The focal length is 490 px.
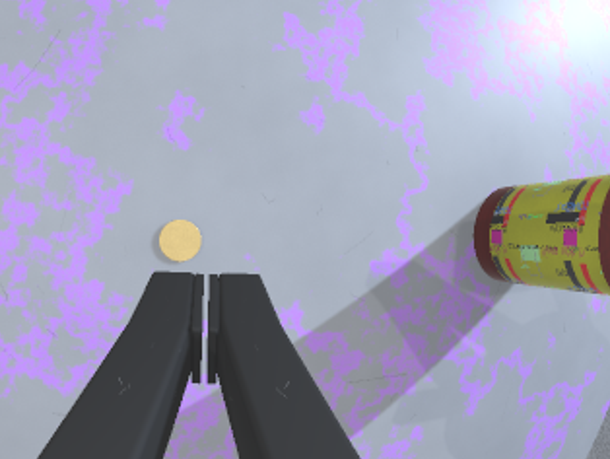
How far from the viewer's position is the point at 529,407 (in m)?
0.304

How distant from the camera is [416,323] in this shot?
27.0 centimetres

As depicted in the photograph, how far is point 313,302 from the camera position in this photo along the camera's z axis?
250 millimetres

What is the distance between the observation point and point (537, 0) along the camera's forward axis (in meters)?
0.303

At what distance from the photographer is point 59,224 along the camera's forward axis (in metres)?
0.208

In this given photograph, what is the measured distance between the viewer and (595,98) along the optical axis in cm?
32.1

